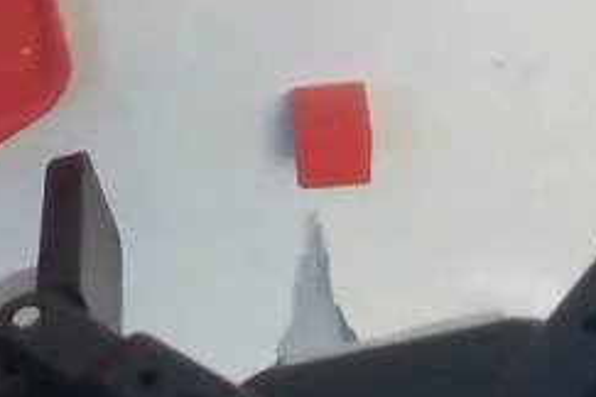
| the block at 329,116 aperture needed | 2.9 centimetres. |
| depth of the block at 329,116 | 57.7 centimetres. |
